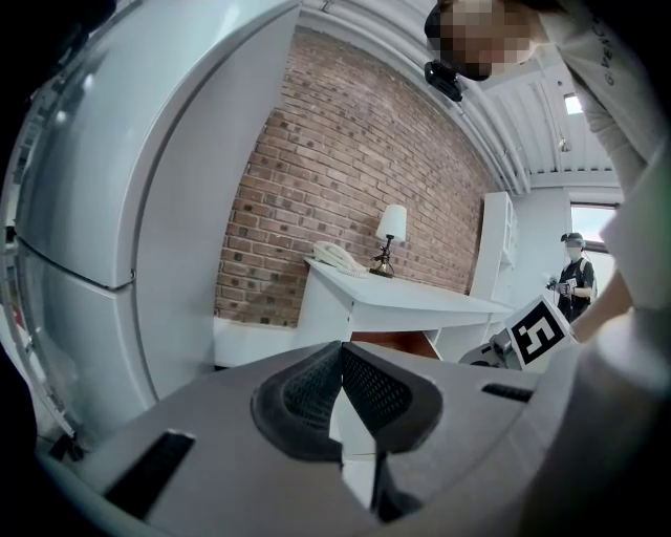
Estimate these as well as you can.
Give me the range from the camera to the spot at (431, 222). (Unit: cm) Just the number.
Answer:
107.0
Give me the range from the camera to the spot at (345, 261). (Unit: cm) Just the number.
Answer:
57.7
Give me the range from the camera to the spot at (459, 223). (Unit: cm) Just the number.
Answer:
122.5
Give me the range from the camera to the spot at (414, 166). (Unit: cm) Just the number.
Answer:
94.0
